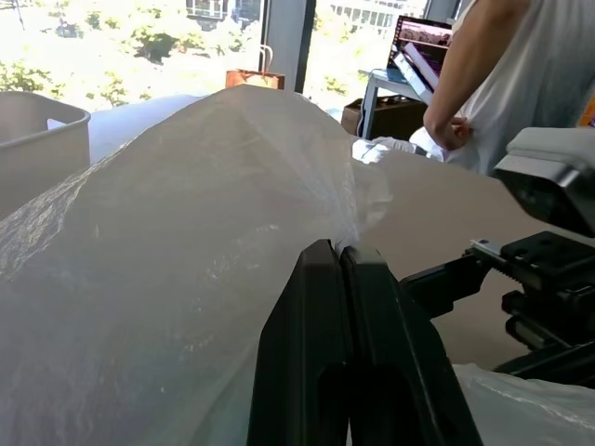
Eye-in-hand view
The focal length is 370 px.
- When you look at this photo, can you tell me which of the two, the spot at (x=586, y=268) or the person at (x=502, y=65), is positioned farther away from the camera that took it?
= person at (x=502, y=65)
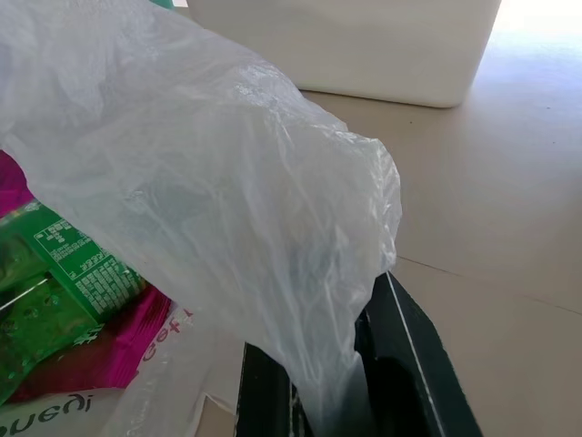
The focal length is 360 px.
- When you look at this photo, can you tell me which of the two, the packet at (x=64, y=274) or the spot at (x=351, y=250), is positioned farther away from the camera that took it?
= packet at (x=64, y=274)
